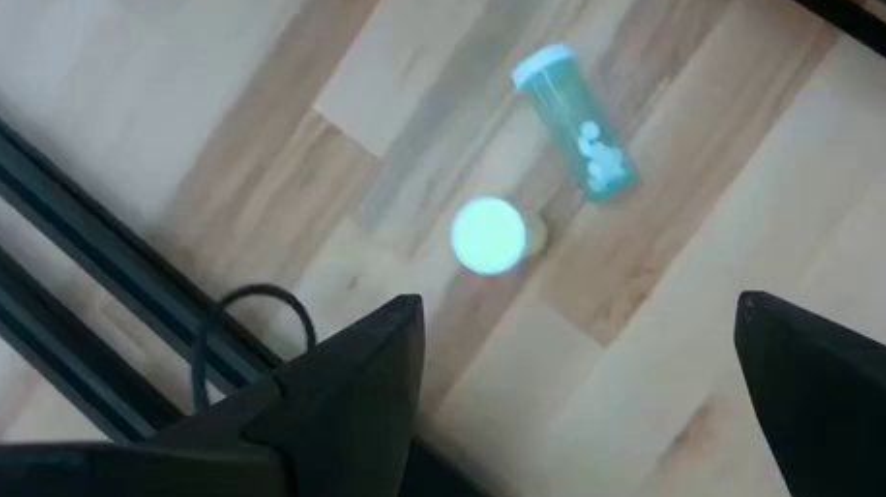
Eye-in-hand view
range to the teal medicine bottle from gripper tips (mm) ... 159
